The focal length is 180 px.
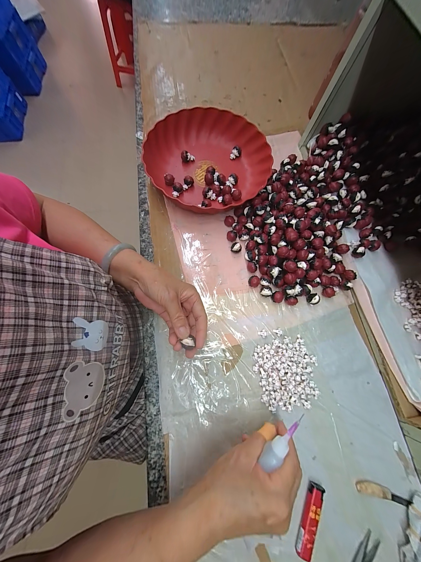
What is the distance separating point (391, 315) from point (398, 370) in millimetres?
88

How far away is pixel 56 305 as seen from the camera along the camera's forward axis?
17.8 cm

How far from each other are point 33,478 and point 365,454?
1.336 feet

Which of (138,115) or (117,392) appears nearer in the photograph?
(117,392)

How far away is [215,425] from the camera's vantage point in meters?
0.27

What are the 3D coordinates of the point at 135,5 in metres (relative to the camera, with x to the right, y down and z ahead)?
(-0.241, -0.890, 0.585)

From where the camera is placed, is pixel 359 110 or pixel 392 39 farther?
pixel 359 110

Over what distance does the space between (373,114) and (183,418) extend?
0.65 metres

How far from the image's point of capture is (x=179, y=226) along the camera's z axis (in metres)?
0.36

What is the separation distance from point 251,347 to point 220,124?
47.9 cm

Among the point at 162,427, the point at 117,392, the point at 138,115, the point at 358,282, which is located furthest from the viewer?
the point at 138,115

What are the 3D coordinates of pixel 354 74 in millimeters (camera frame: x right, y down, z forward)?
(252, -360, 317)

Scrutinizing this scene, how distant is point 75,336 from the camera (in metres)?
0.18

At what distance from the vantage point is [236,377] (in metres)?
0.29

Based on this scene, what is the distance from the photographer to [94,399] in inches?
7.44

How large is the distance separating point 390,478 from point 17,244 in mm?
558

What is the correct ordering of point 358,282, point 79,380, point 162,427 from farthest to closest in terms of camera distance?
point 358,282 → point 162,427 → point 79,380

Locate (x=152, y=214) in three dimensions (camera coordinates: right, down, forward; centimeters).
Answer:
(-11.8, -13.5, 36.5)

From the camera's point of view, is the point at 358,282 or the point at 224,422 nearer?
the point at 224,422

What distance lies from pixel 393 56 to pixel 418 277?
0.37m

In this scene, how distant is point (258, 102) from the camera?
1.799 ft

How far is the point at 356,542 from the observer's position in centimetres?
24.1

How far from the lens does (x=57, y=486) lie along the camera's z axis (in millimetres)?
163
